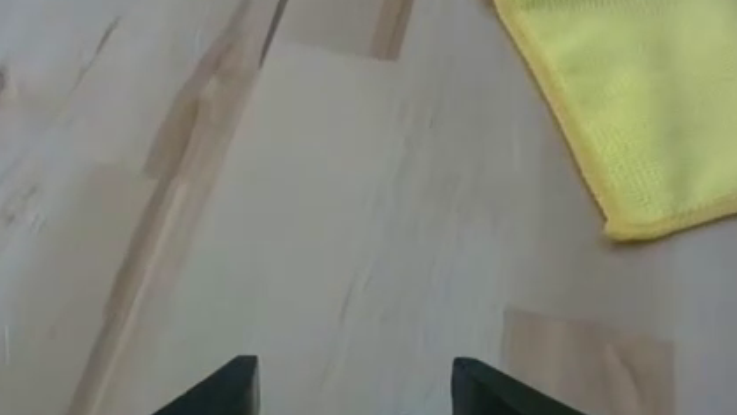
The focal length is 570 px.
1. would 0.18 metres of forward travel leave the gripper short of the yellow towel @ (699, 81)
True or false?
False.
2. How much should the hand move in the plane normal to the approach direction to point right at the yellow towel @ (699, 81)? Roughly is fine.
Right by 0.12 metres / up by 0.05 metres.
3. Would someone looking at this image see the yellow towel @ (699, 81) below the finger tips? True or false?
False.
